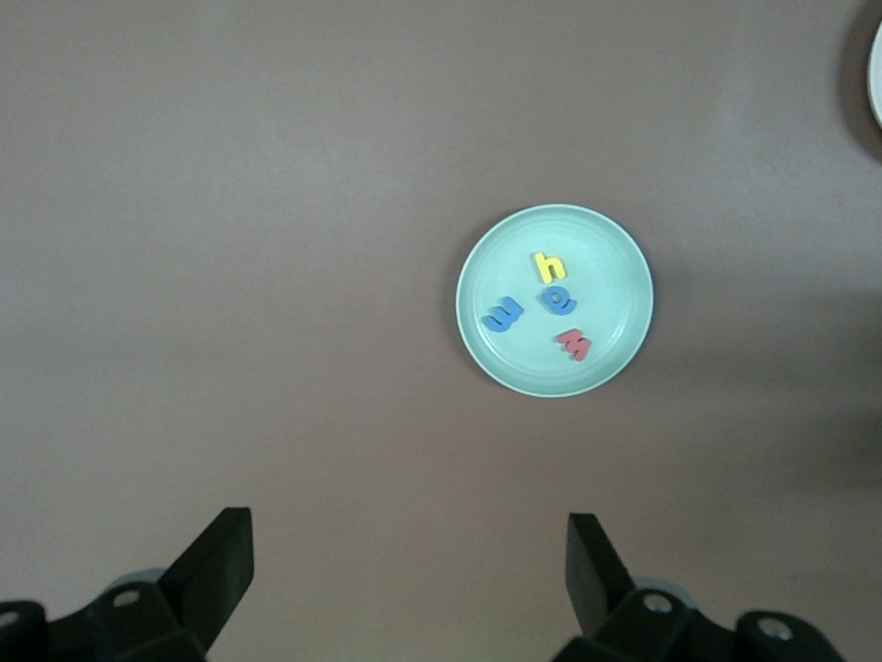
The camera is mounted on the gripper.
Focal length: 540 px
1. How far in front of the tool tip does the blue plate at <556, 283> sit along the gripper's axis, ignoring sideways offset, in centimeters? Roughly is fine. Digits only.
40
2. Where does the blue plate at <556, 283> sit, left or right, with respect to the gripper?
right
